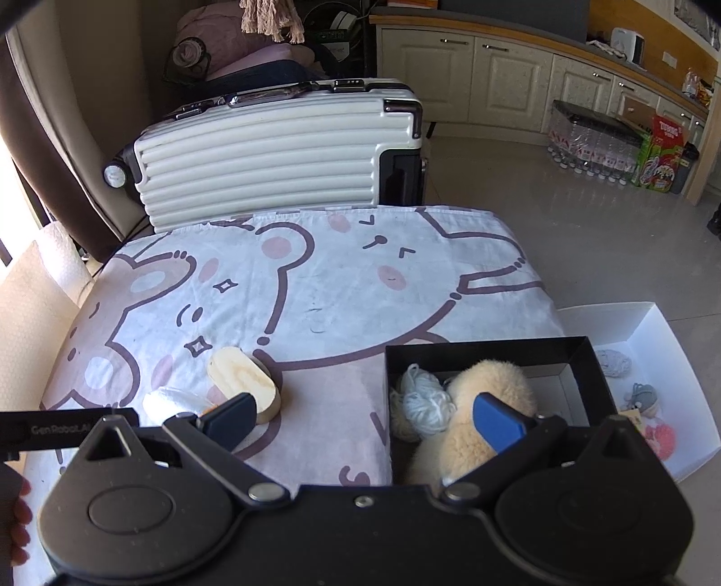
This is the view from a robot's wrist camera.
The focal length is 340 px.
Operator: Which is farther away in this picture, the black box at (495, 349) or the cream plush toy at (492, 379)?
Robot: black box
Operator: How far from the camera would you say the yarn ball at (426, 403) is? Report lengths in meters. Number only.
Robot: 0.236
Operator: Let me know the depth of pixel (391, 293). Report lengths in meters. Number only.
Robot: 0.365
